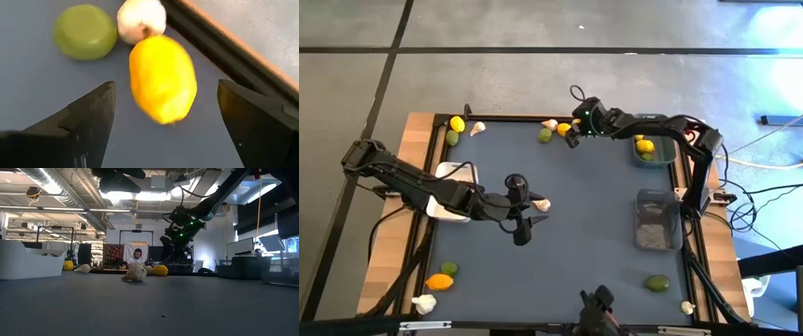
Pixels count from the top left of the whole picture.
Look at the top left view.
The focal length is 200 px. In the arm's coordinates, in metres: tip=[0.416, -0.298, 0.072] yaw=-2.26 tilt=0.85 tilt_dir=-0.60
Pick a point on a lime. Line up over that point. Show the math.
Lime: at (84, 32)
Where the gripper would land: (164, 104)
Offset right in the picture ≈ -0.062 m
Offset up in the picture ≈ 0.060 m
Picture right, in the arm's axes = (cos(yaw), sin(yaw)) = (cos(-2.26), sin(-2.26)) = (-0.636, -0.772)
Picture up, in the arm's axes = (-sin(yaw), cos(yaw)) = (0.772, -0.636)
Move = offset right × picture right + offset up × picture up = -0.062 × (-0.636, -0.772) + 0.060 × (0.772, -0.636) = (0.086, 0.010) m
New position = tip + move = (0.416, -0.298) + (0.086, 0.010) = (0.502, -0.288) m
Length of the move = √(0.086² + 0.010²) = 0.087 m
Lined up before the move (within 0.02 m)? 0.087 ≥ 0.02, so no
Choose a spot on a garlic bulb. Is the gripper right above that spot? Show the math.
Garlic bulb: at (141, 16)
Where the gripper would land: (164, 104)
Offset right in the picture ≈ -0.016 m
Offset up in the picture ≈ 0.071 m
Picture right, in the arm's axes = (cos(yaw), sin(yaw)) = (cos(-2.26), sin(-2.26)) = (-0.636, -0.772)
Picture up, in the arm's axes = (-sin(yaw), cos(yaw)) = (0.772, -0.636)
Move = offset right × picture right + offset up × picture up = -0.016 × (-0.636, -0.772) + 0.071 × (0.772, -0.636) = (0.065, -0.033) m
New position = tip + move = (0.416, -0.298) + (0.065, -0.033) = (0.481, -0.331) m
Length of the move = √(0.065² + (-0.033)²) = 0.073 m
Lined up (within 0.02 m)? 0.073 ≥ 0.02, so no
